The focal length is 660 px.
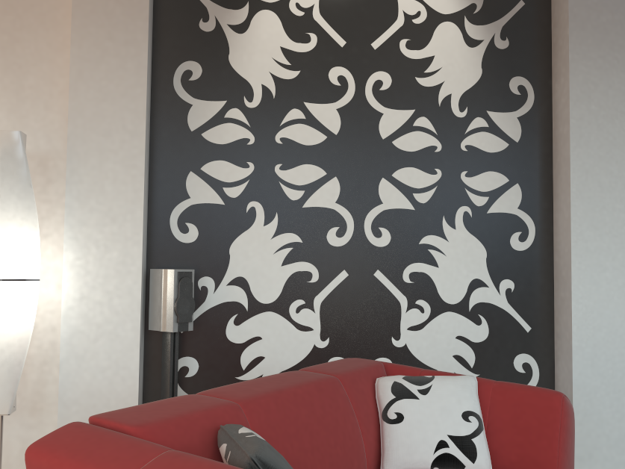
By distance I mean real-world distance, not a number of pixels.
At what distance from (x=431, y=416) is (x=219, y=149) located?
198 cm

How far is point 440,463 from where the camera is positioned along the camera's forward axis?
7.79ft

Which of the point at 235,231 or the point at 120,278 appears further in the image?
the point at 235,231

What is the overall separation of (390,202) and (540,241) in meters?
0.95

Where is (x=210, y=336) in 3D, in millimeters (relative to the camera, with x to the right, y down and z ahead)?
(-572, 569, 3700)

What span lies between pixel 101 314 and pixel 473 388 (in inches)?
76.0

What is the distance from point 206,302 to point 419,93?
1.74 meters

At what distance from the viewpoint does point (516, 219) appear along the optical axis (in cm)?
398

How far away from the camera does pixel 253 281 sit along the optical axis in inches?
148

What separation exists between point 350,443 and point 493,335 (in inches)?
72.8

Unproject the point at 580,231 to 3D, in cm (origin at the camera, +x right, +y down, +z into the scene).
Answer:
(154, -2, 382)

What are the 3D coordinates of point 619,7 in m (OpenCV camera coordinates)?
(1.82, -1.34, 3.92)

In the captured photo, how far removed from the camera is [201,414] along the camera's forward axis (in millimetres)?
1843

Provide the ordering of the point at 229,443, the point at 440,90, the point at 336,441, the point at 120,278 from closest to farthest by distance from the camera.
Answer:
the point at 229,443 < the point at 336,441 < the point at 120,278 < the point at 440,90

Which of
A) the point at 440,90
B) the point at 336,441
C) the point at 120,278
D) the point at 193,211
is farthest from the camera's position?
the point at 440,90

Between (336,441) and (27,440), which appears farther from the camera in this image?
(27,440)

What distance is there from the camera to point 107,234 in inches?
136

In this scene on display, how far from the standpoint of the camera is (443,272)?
391 centimetres

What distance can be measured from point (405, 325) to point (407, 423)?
143 cm

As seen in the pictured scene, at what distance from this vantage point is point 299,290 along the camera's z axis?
3.78 metres

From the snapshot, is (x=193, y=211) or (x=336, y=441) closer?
(x=336, y=441)

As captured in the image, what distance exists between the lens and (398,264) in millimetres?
3870

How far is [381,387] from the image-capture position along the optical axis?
2587mm
